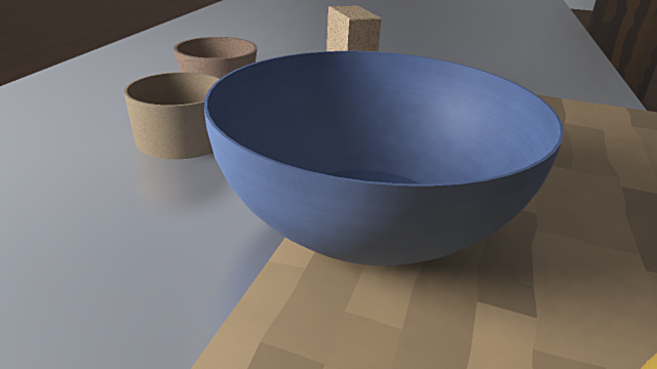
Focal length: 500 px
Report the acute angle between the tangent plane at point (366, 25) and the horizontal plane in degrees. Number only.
89
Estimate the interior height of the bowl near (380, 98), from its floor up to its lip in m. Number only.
0.064
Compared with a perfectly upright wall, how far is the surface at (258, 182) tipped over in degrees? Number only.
9
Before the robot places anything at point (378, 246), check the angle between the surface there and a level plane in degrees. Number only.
63
